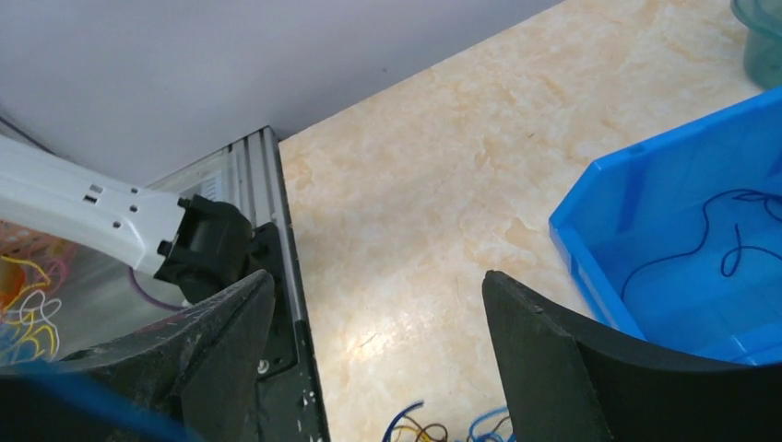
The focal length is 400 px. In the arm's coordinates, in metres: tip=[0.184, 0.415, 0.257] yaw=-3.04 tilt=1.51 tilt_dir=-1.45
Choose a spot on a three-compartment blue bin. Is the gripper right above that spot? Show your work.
Three-compartment blue bin: at (666, 218)
Where the gripper would land: (472, 411)
Offset right in the image ≈ 0.197 m
Offset up in the image ≈ 0.148 m
Image right, in the arm's axes = (cos(yaw), sin(yaw)) = (cos(-3.04), sin(-3.04)) = (-0.995, -0.101)
Image up, in the arm's axes = (-sin(yaw), cos(yaw)) = (0.101, -0.995)
Move = offset right × image right + offset up × image up = 0.197 × (-0.995, -0.101) + 0.148 × (0.101, -0.995) = (-0.181, -0.167) m
New position = tip + move = (0.184, 0.415) + (-0.181, -0.167) = (0.003, 0.248) m
Length of the move = √((-0.181)² + (-0.167)²) = 0.246 m
Lined up (within 0.02 m)? 0.246 ≥ 0.02, so no
